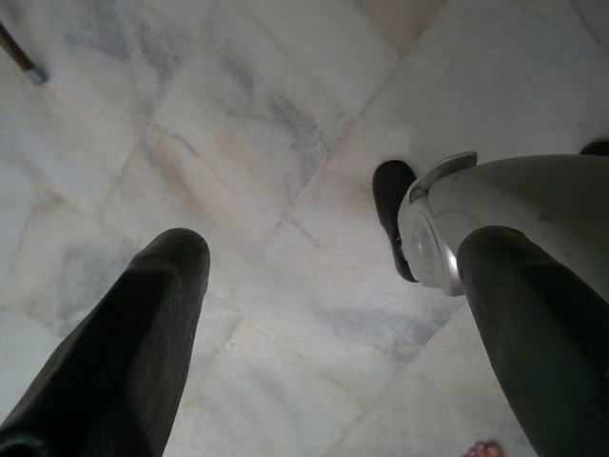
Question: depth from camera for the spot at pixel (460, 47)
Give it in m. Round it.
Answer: 0.52 m

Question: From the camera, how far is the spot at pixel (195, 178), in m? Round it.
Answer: 0.59 m

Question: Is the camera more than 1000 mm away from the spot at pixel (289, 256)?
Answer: nope

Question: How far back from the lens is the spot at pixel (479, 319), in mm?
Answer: 94 mm

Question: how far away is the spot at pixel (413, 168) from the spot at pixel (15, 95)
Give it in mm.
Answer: 629 mm

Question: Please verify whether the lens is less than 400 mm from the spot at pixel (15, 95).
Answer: nope

